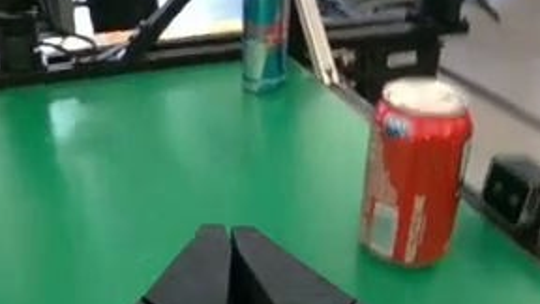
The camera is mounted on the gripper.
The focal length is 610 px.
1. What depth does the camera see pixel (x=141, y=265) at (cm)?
I'd say 44.6 centimeters.
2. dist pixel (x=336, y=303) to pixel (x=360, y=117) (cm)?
roughly 61.4 centimeters
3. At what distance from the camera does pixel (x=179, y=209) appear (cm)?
Estimated at 51.2 centimeters.
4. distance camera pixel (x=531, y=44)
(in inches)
Estimated at 148.5 inches.
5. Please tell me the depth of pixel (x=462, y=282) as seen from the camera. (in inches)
Somewhere near 17.7 inches.
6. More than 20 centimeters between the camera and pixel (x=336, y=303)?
no
